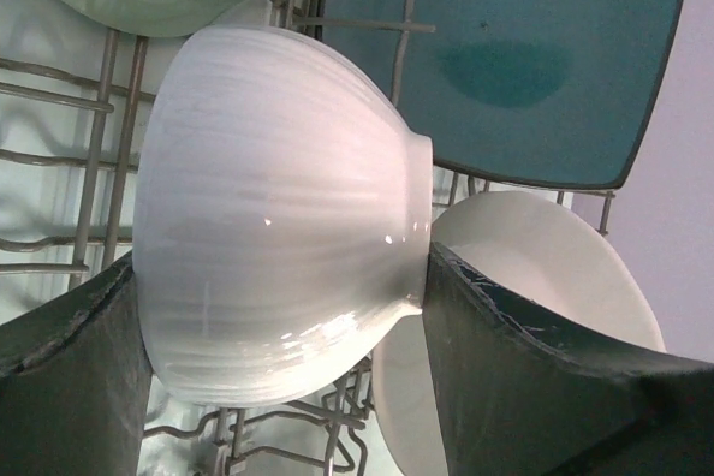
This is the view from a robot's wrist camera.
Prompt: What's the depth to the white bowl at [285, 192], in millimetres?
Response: 115 millimeters or so.

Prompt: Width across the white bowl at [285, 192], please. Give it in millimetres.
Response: That'd be about 71 millimeters.

